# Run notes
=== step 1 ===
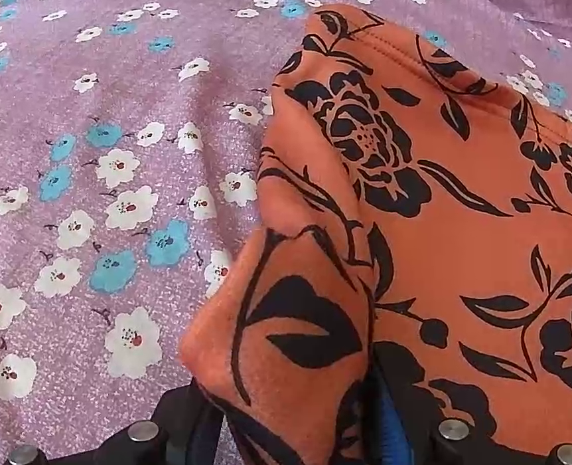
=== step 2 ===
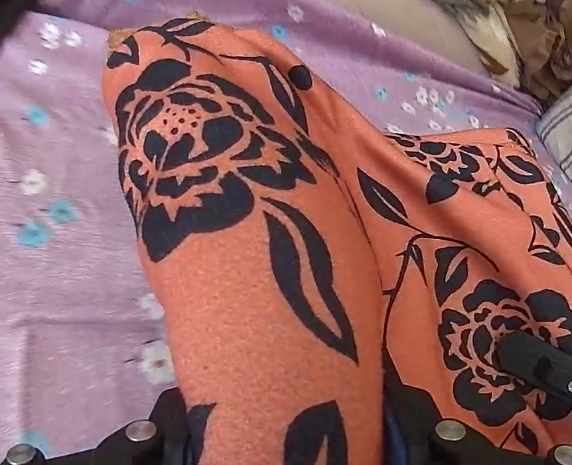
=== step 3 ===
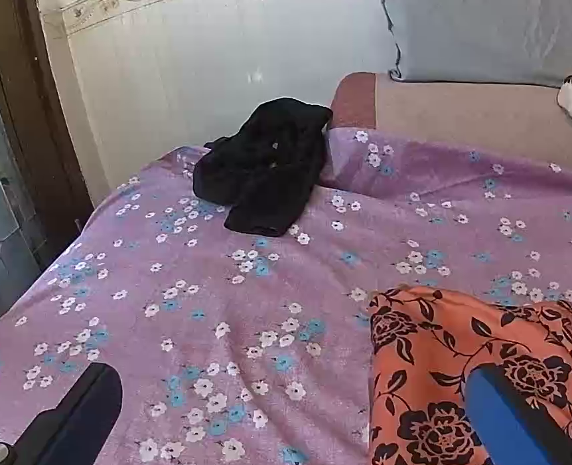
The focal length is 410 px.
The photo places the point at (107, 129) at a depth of 121 centimeters.
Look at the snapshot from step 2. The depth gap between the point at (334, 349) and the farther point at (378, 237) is 7 centimeters.
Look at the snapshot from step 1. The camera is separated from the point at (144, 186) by 18 centimeters.
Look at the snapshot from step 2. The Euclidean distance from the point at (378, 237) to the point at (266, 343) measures 9 centimeters.
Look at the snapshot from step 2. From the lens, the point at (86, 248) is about 24 centimeters away.
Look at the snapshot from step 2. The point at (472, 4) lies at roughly 53 centimeters from the camera.
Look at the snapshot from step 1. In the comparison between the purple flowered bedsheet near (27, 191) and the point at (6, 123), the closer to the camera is the purple flowered bedsheet near (27, 191).
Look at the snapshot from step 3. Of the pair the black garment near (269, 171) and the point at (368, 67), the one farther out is the point at (368, 67).
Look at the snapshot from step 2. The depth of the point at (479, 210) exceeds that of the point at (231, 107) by 6 centimeters.
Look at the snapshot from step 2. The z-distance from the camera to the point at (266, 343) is 8 centimeters.
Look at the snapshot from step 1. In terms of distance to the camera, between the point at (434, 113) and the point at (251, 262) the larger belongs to the point at (434, 113).
